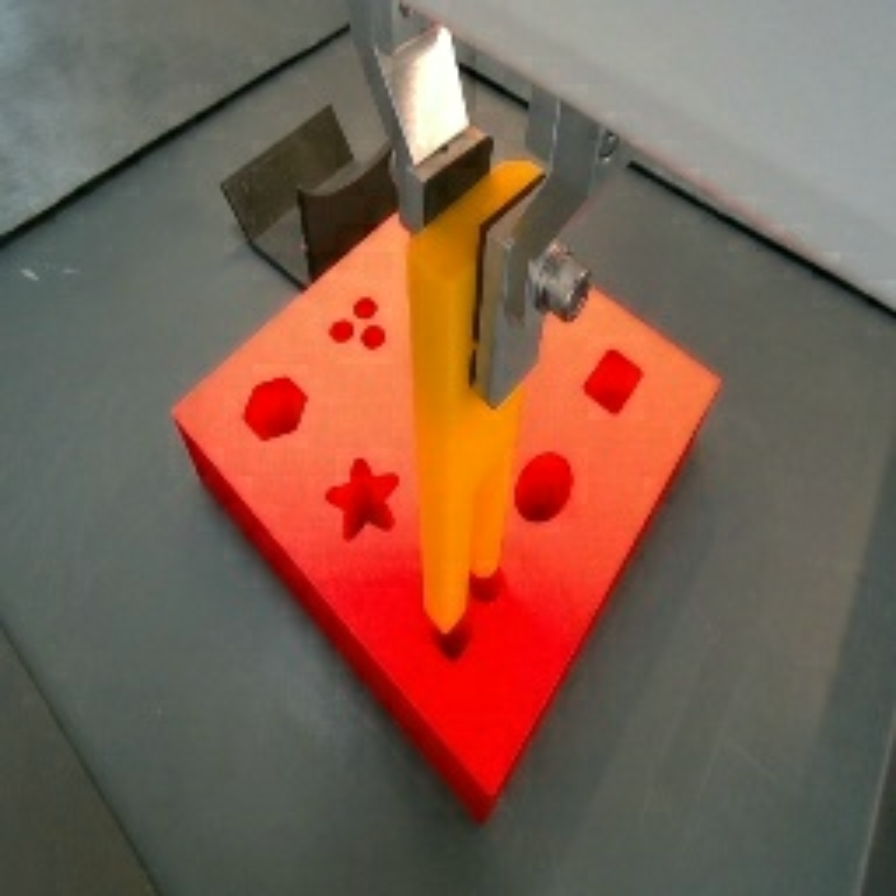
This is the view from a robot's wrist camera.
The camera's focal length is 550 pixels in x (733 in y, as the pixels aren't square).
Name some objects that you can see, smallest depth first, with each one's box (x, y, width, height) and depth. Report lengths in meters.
red shape sorter block: [175, 220, 543, 599], 0.302 m
dark metal bracket: [220, 105, 179, 182], 0.369 m

